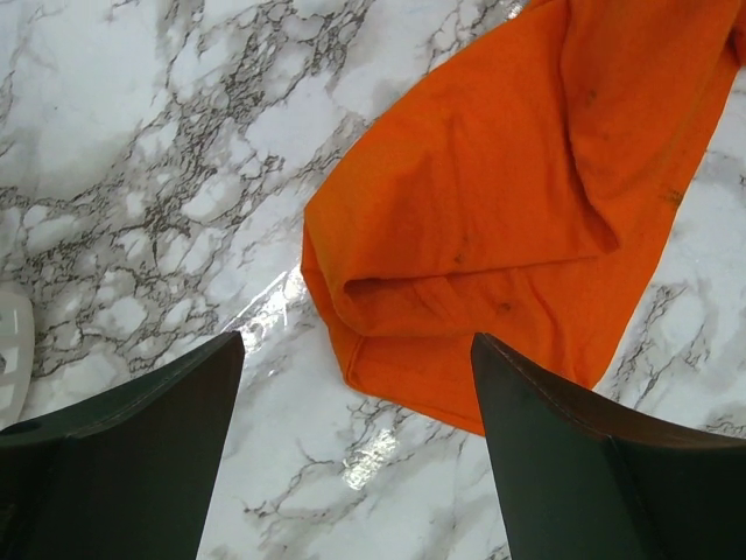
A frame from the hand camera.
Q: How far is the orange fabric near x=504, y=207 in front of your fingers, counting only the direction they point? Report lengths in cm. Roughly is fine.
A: Estimated 13 centimetres.
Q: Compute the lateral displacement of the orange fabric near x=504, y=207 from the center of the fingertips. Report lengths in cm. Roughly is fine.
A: From here, 8 centimetres to the right.
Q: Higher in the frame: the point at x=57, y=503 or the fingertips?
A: The fingertips are higher in the frame.
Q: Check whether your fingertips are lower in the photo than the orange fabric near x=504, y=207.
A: Yes.
